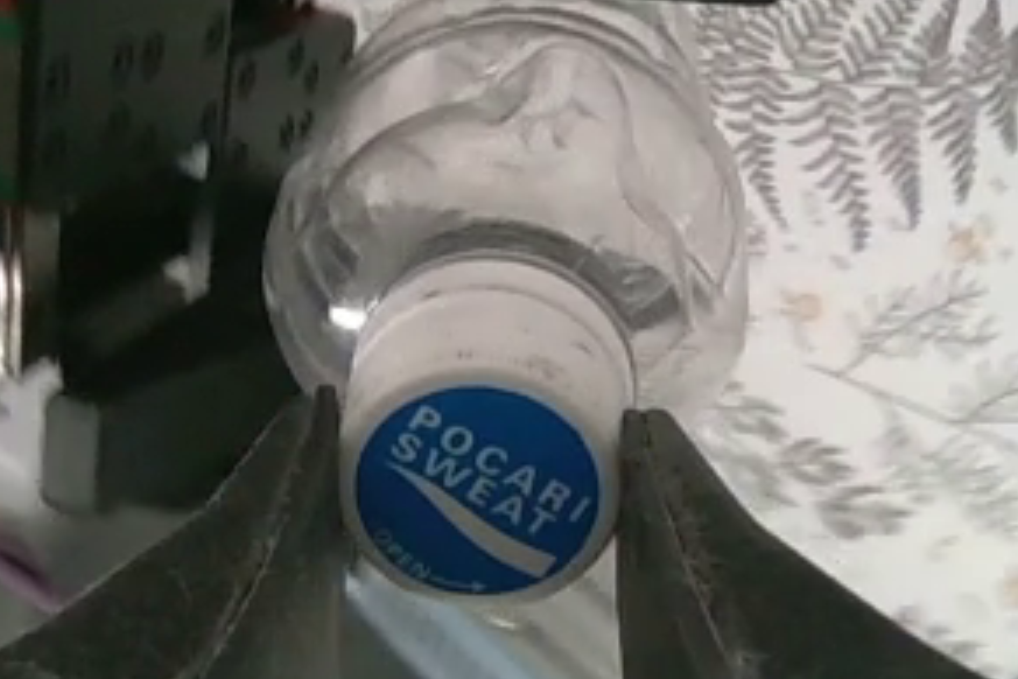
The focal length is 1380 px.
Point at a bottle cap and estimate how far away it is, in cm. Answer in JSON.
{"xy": [488, 393], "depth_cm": 13.2}
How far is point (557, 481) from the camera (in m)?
0.116
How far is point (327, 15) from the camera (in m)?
0.261
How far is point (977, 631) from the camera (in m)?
0.397
